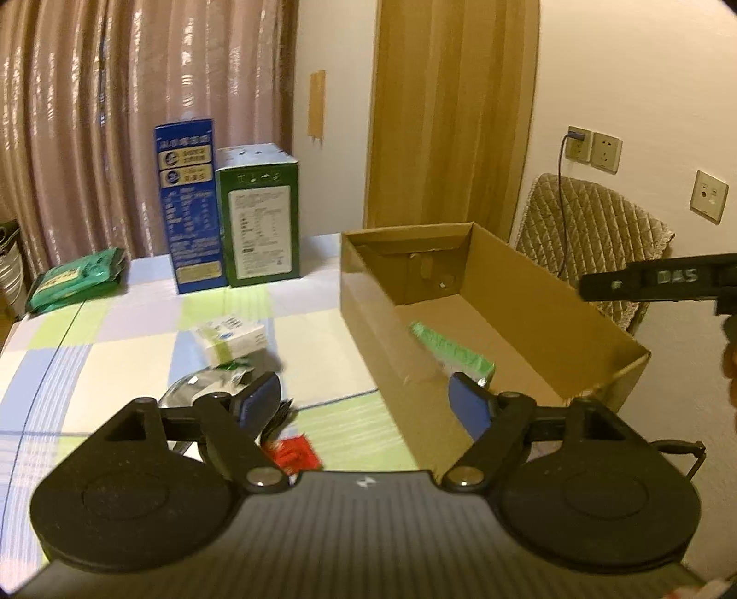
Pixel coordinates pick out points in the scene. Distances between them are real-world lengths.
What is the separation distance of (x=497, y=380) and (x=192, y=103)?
1433mm

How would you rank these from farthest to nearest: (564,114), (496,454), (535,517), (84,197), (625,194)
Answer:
(84,197), (564,114), (625,194), (496,454), (535,517)

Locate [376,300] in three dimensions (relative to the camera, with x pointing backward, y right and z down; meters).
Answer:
(-0.336, 0.011, 0.006)

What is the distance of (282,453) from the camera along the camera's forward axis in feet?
0.920

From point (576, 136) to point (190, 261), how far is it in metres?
0.905

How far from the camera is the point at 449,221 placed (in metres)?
0.884

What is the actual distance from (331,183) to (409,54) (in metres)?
0.451

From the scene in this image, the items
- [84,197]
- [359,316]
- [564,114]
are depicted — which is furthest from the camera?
[84,197]

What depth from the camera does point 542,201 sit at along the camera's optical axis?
2.607ft

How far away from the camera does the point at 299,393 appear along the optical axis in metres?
0.371

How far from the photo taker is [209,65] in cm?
105.6

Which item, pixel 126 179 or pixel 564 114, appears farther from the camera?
pixel 126 179

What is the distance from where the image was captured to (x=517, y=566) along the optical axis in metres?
0.036

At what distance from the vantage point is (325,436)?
324 millimetres

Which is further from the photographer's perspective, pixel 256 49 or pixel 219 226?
pixel 256 49

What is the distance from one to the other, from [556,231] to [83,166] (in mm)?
1713

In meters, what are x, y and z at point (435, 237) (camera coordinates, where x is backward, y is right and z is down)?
(-0.485, 0.101, -0.083)

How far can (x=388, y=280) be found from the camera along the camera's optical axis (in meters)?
0.499

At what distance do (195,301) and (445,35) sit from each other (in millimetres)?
767

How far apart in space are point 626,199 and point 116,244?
1.786 m

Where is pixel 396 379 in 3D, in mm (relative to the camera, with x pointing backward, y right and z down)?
(-317, 30, 80)

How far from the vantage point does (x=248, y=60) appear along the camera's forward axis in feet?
3.604

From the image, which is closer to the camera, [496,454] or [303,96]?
[496,454]
